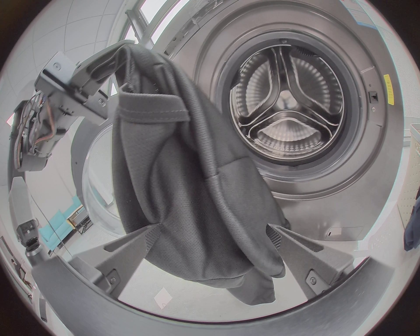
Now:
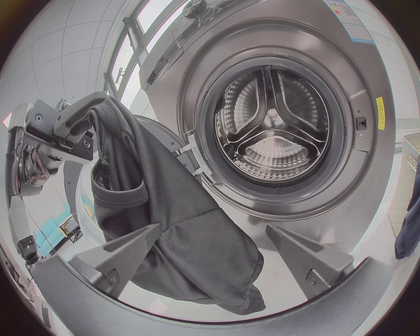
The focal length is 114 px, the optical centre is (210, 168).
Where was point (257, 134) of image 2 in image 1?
[269, 116]
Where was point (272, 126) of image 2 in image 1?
[285, 108]
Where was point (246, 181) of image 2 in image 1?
[261, 159]
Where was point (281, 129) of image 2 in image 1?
[294, 110]
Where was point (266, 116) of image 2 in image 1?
[279, 99]
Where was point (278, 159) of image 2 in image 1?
[290, 143]
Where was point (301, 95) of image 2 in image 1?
[313, 79]
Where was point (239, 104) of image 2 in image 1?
[250, 87]
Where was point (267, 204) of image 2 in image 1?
[283, 183]
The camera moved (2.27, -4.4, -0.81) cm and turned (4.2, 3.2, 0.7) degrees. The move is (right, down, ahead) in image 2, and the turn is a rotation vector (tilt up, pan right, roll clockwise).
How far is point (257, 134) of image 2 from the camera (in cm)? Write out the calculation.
Same point in image 1: (269, 116)
Lens distortion: too large to triangulate
Estimated depth: about 48.0 cm
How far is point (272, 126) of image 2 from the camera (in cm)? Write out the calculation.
Same point in image 1: (285, 108)
Lens distortion: too large to triangulate
Estimated depth: about 42.3 cm
